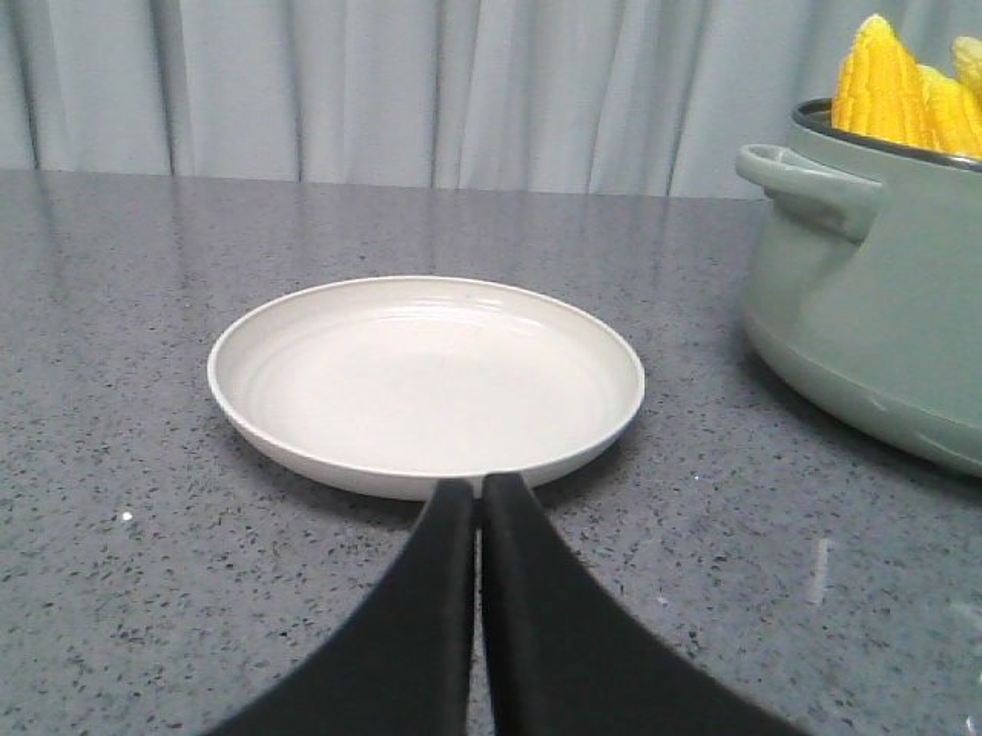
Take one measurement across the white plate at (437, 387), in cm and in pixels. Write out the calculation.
Actual span ≈ 18.4 cm
Endpoints: (210, 387), (643, 387)
Span in the image = 643 - 210 = 433 px
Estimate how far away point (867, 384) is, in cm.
32.3
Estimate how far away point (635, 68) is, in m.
0.712
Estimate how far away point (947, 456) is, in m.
0.312
